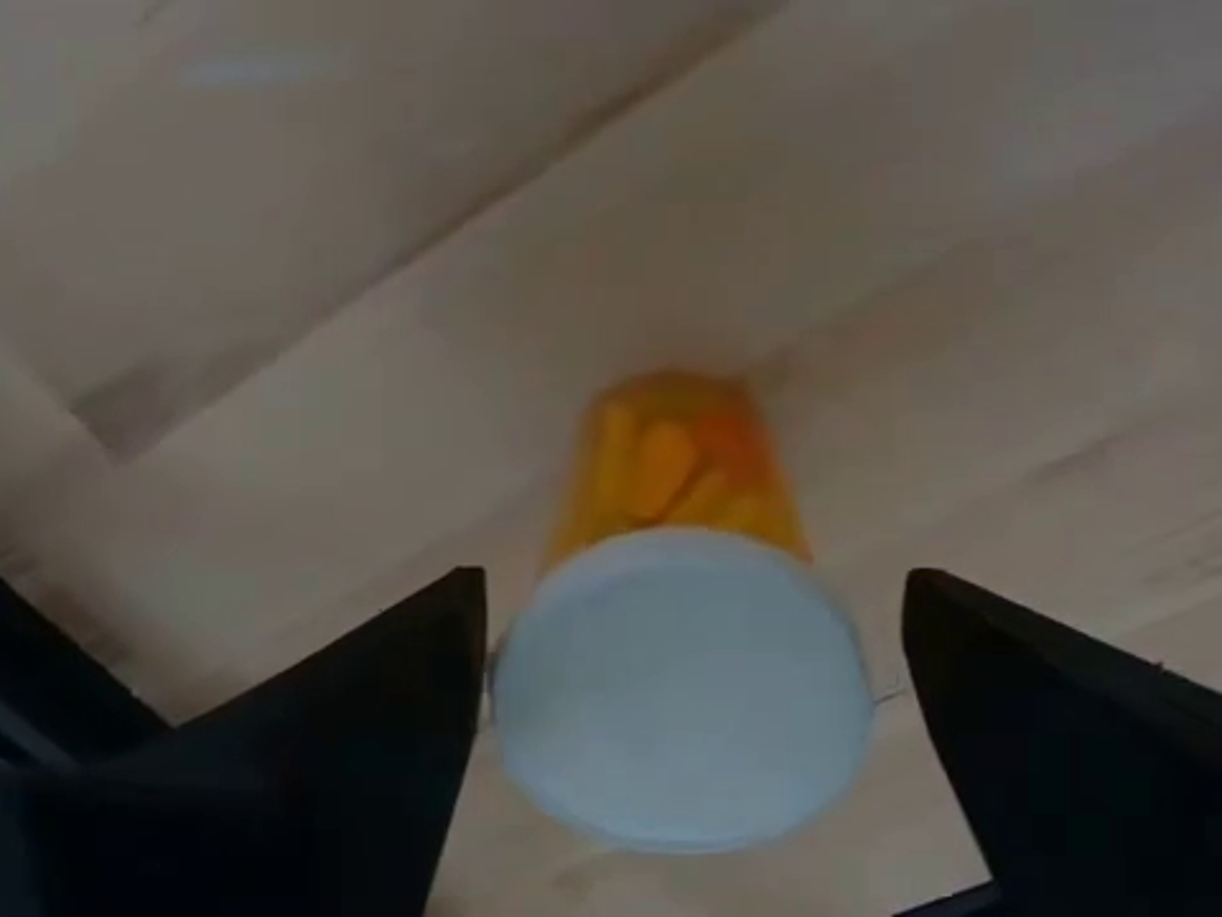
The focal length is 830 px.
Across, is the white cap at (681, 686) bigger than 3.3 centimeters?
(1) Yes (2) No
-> (1) Yes
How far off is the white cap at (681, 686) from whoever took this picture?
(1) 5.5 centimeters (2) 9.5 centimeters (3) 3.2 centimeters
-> (2) 9.5 centimeters
